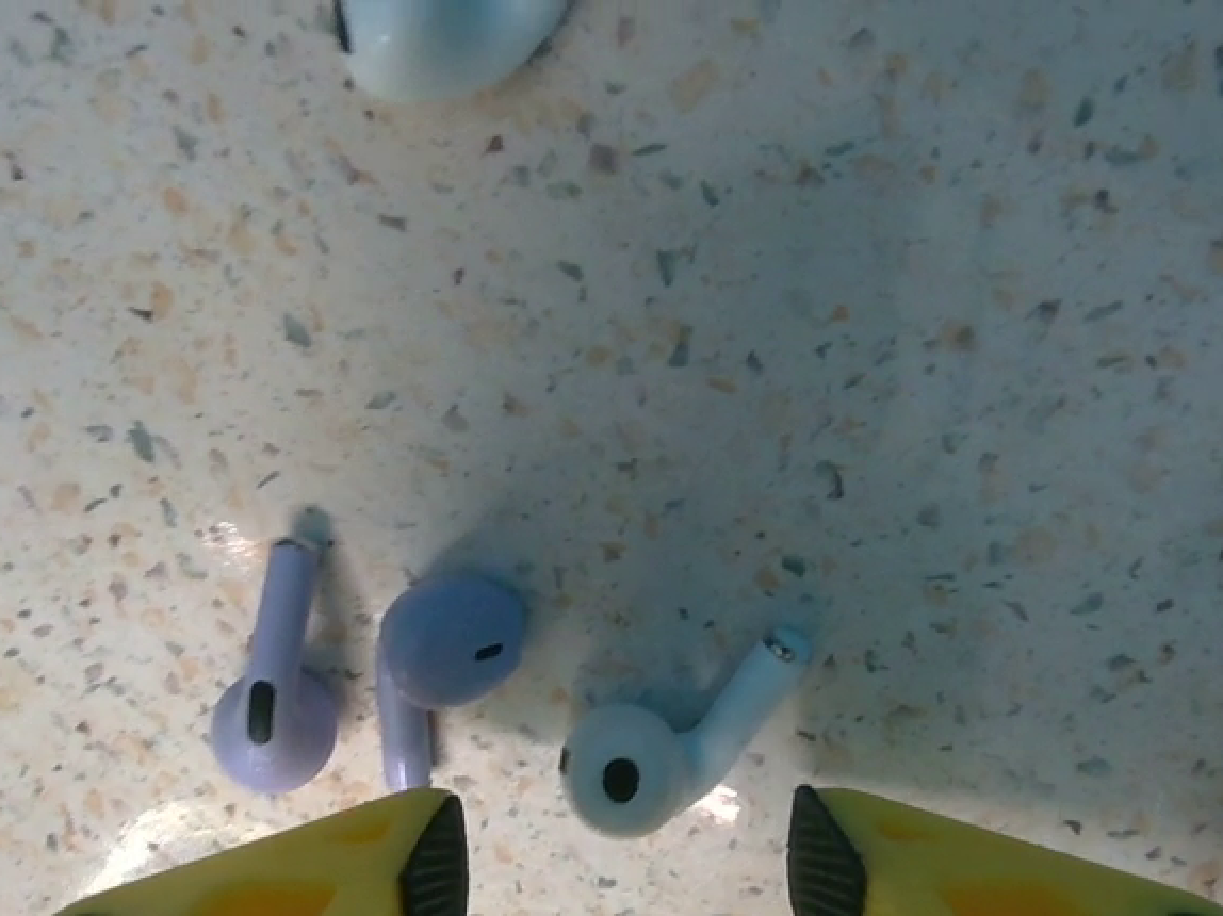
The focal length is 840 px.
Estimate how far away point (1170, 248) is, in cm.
8.0
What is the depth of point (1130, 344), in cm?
8.3
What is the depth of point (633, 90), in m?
0.084
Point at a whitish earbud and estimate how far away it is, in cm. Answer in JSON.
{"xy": [410, 47], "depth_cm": 7.5}
